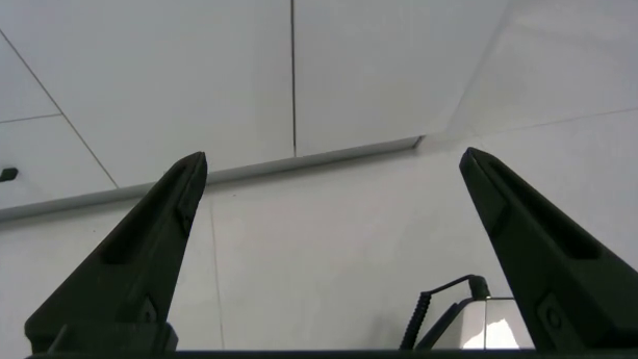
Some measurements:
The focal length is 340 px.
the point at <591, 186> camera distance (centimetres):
92.2
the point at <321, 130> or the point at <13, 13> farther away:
point at <321, 130>
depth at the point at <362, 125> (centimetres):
75.7
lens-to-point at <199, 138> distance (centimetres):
67.6
